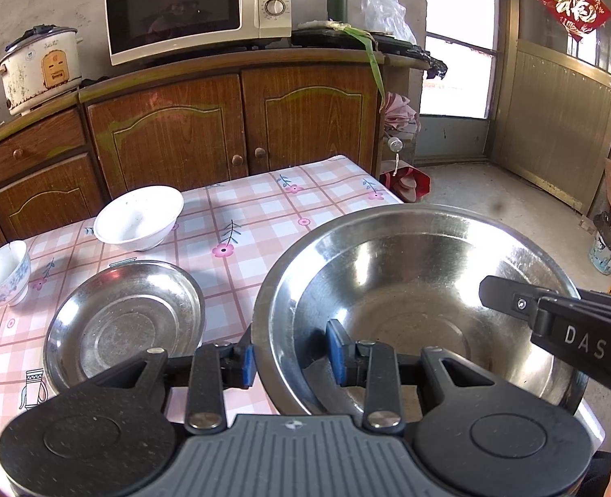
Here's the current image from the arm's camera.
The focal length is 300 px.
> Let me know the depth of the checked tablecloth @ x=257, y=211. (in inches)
I'd estimate 19.8 inches.
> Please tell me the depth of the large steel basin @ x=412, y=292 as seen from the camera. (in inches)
Approximately 7.4 inches.
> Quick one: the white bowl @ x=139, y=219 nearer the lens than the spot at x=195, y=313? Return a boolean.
false
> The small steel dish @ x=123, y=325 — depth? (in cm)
The camera is 30.7 centimetres from the small steel dish @ x=123, y=325.
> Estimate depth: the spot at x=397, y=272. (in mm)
Approximately 189 millimetres.
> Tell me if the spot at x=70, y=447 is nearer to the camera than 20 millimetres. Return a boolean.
false
